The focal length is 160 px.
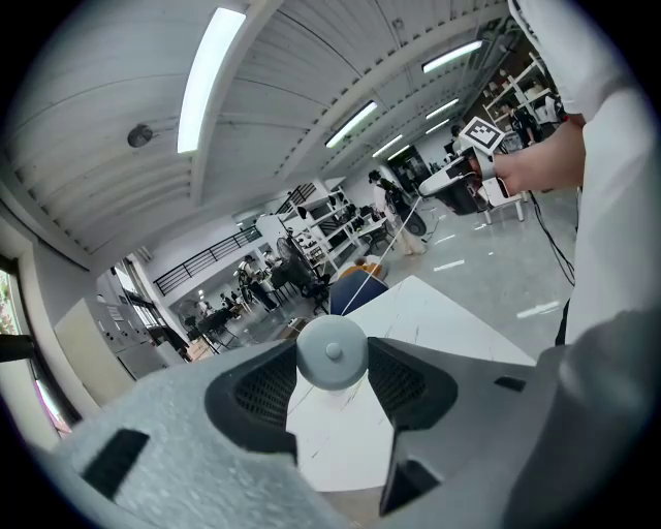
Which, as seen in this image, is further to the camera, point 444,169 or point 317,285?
point 317,285

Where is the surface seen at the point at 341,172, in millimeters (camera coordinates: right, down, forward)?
(384, -3084, 4853)

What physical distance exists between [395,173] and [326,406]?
5.73 meters

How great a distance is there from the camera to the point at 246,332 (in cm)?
334.4

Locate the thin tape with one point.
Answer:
(383, 255)

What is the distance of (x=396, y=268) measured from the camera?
8.442ft

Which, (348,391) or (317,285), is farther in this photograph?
(317,285)

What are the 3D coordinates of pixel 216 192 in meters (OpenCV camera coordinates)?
(-1.992, -1.230, 2.246)

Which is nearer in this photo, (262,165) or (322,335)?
(322,335)

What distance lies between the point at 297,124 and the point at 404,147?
3.90m

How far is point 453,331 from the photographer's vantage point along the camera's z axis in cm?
36.4

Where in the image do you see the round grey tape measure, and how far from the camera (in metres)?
(332, 351), 0.090 metres

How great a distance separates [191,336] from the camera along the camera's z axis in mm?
2663

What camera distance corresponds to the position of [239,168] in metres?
2.19

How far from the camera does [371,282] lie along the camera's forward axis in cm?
105.0

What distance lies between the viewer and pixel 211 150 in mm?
1431

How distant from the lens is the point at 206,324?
2.64 m

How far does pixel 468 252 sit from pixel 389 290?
1769mm

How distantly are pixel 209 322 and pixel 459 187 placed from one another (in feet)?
13.09
